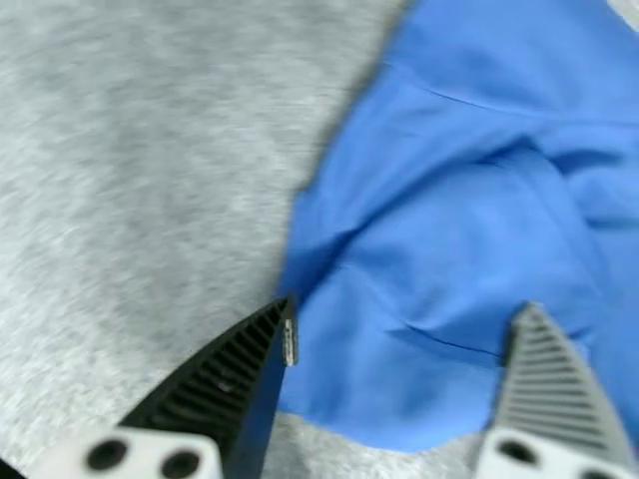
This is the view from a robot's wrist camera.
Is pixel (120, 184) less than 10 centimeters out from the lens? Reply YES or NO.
NO
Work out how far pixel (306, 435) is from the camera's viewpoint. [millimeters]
244 millimeters
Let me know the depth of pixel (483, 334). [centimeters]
23.1 centimeters
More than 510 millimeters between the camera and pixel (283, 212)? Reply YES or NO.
NO
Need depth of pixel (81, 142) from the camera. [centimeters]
21.6 centimeters
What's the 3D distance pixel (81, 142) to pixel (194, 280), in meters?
0.084 meters
